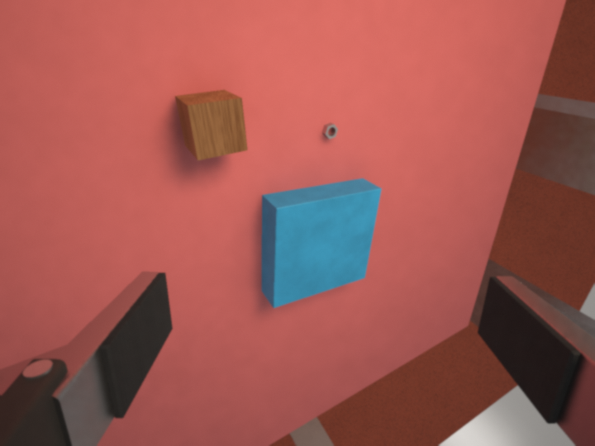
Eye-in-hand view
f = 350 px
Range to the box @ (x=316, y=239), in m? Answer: 0.438m
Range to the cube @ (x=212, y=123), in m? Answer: 0.303m
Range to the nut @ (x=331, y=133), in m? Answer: 0.423m
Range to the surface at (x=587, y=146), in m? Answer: 1.254m
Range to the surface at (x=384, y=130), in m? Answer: 0.466m
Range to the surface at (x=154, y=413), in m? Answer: 0.494m
